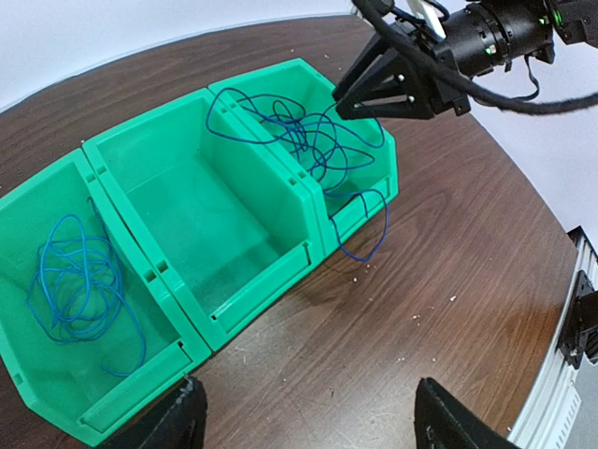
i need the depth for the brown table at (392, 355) Looks like 10.9in.
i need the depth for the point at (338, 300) Looks like 11.3in.
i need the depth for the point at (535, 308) Looks like 14.2in.
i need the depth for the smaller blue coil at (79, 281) Looks like 8.7in.
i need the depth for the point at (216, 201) Looks like 11.4in.
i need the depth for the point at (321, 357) Looks like 10.2in.
